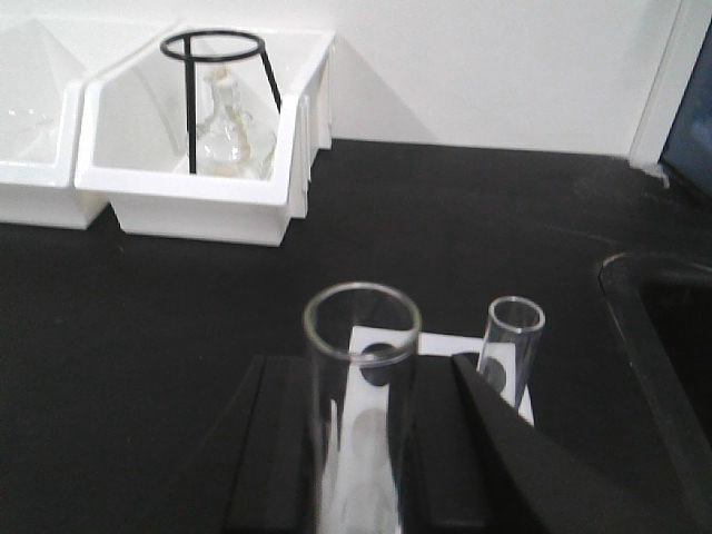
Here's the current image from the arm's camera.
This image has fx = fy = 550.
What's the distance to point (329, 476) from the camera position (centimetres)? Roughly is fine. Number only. 10
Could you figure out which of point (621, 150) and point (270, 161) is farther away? point (621, 150)
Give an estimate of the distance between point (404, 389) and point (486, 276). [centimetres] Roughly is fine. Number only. 33
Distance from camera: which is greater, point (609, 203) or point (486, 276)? point (609, 203)
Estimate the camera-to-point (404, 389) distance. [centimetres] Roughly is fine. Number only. 9
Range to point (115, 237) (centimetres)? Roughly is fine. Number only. 44
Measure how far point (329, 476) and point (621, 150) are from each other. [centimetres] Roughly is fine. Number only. 57
